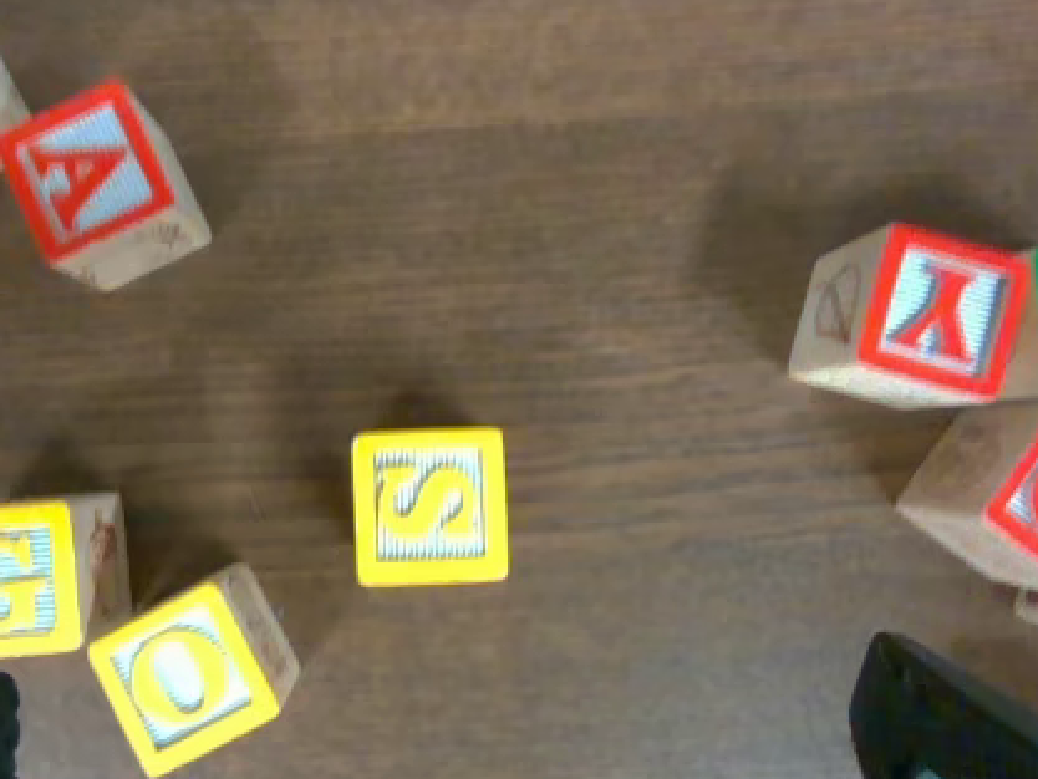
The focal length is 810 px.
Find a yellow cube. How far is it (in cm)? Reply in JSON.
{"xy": [426, 471], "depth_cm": 16.5}
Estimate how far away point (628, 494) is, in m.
0.20
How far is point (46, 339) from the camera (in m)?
0.20
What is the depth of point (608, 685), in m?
0.20
